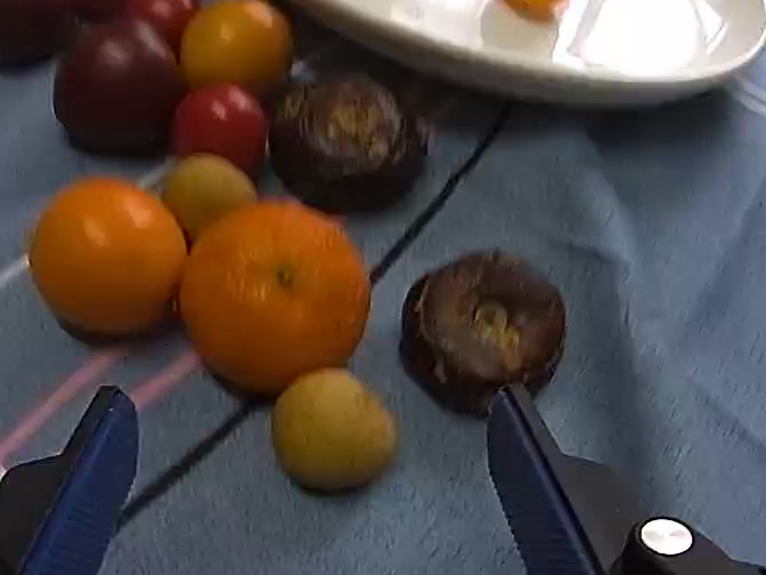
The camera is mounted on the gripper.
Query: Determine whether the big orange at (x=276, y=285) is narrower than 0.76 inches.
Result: no
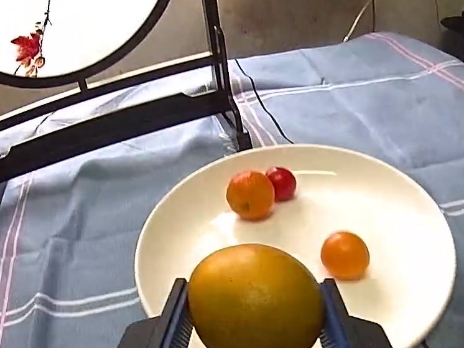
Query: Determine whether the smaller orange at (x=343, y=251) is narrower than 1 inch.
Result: no
